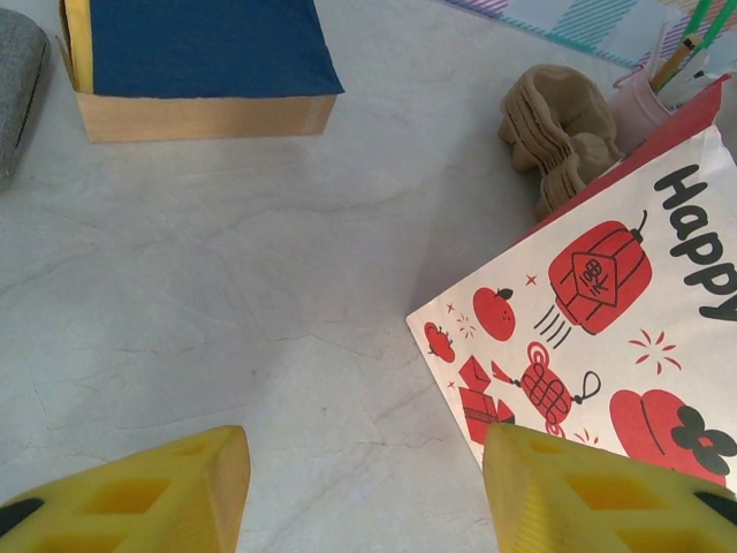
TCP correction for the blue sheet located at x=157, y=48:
Left by 17.4 centimeters, up by 8.0 centimeters
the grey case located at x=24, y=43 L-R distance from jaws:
Left by 25.7 centimeters
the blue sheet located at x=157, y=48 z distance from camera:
38.1 centimeters
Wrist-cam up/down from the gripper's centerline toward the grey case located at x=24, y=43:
Up
